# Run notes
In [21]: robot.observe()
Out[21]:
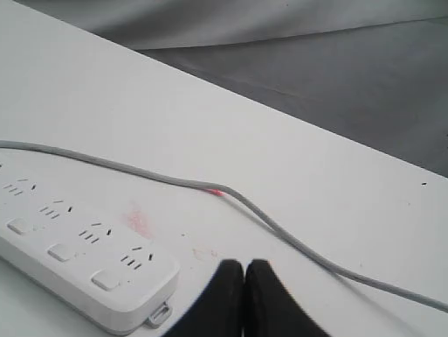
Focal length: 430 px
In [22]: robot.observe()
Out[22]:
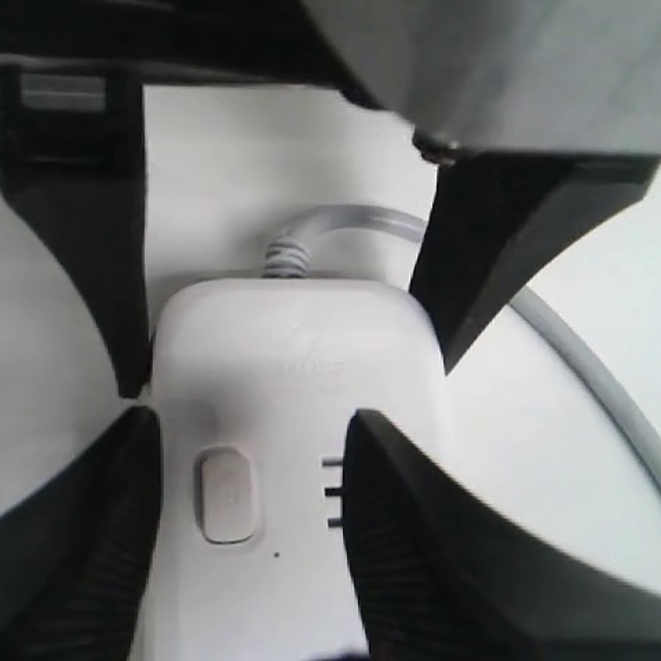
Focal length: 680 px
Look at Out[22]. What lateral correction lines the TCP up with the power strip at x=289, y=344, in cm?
right: 0.9 cm
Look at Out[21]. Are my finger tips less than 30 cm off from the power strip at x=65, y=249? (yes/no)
yes
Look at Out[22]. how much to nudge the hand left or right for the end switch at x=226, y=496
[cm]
left: 0.5 cm
